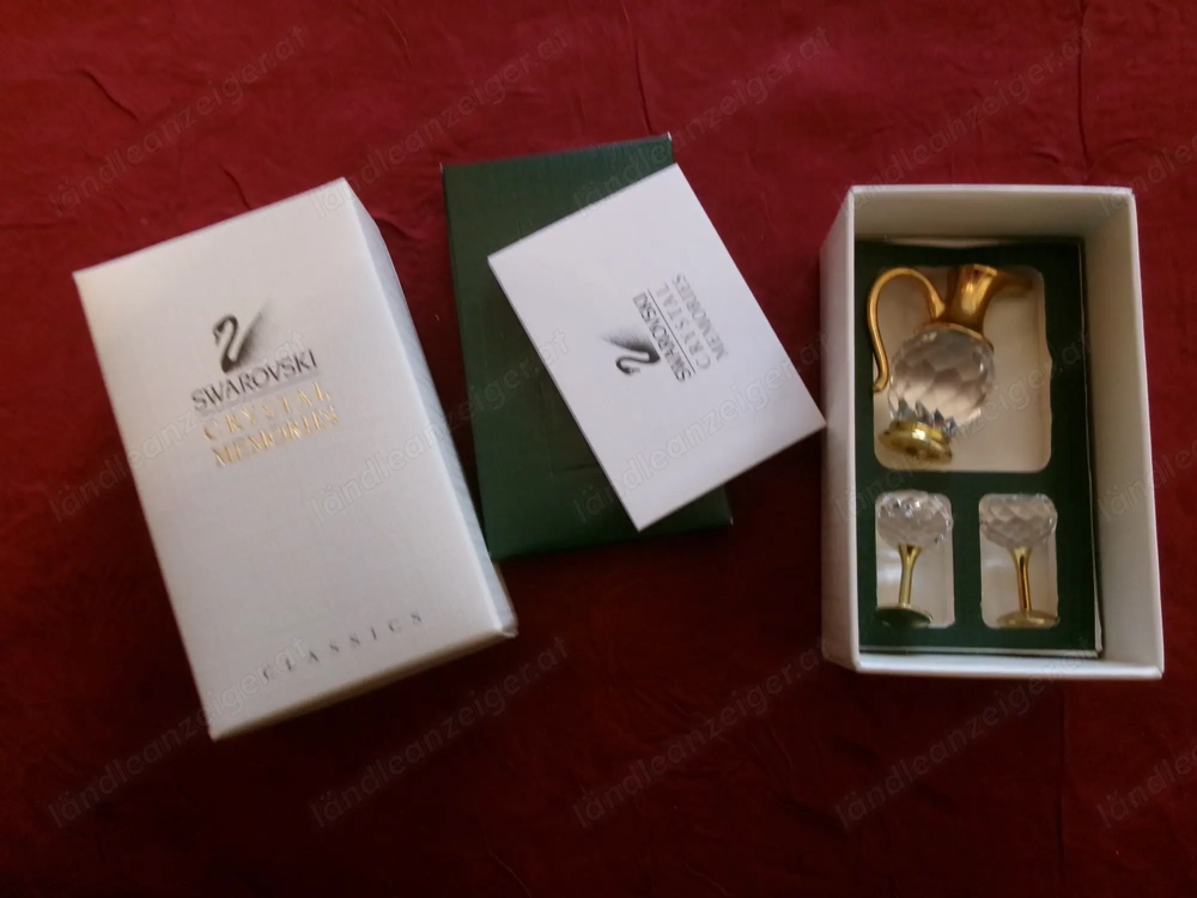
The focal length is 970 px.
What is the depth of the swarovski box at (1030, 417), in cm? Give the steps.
Endpoints: (990, 186), (990, 678)
True span ≈ 11.0 cm
Span in the image = 678 - 186 = 492 px
Depth = focal length * true span / span in the image = 970 * 11.0 / 492 = 21.7 cm
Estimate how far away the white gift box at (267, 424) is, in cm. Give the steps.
Endpoints: (207, 227), (368, 687)
True span ≈ 11.1 cm
Span in the image = sqrt((368 - 207)^2 + (687 - 227)^2) = 487 px
Depth = focal length * true span / span in the image = 970 * 11.1 / 487 = 22.1 cm
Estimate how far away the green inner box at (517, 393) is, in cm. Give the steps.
Endpoints: (556, 151), (615, 542)
True span ≈ 9.5 cm
Span in the image = sqrt((615 - 556)^2 + (542 - 151)^2) = 395 px
Depth = focal length * true span / span in the image = 970 * 9.5 / 395 = 23.3 cm
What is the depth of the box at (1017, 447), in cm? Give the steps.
Endpoints: (998, 185), (998, 679)
True span ≈ 11.1 cm
Span in the image = 679 - 185 = 494 px
Depth = focal length * true span / span in the image = 970 * 11.1 / 494 = 21.8 cm
